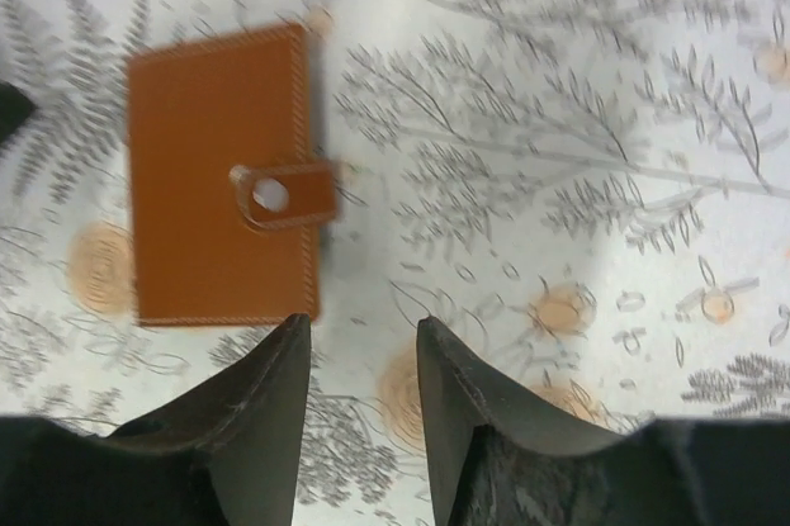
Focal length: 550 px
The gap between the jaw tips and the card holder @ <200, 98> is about 10.9cm.
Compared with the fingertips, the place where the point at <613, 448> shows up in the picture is lower.
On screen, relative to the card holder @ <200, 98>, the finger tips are lower.
